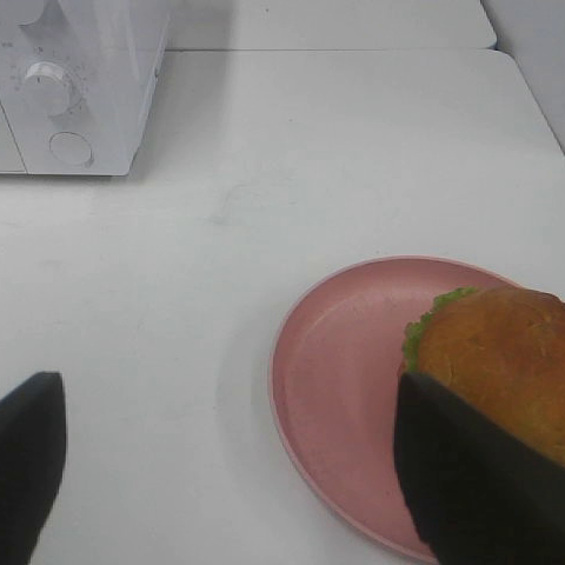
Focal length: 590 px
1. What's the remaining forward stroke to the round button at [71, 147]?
40.5 cm
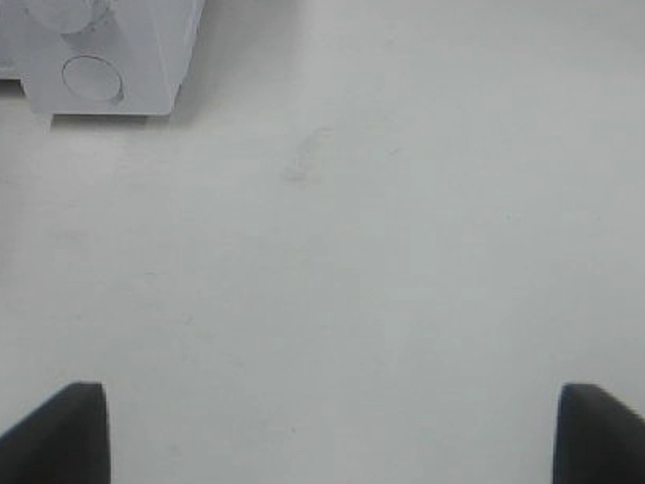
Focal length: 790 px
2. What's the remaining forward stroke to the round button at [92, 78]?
40.0 cm
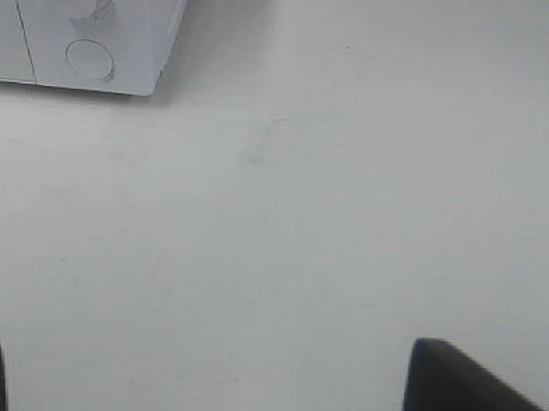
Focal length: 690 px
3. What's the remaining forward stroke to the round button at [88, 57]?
41.6 cm
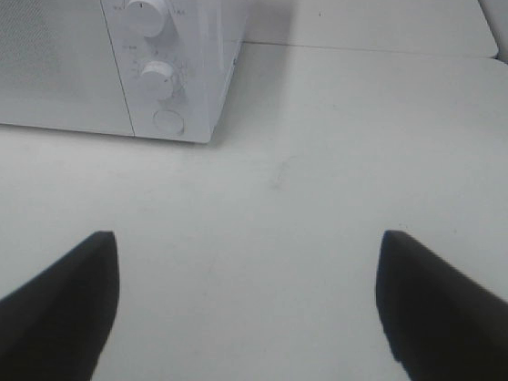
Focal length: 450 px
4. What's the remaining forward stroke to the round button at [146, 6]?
32.0 cm
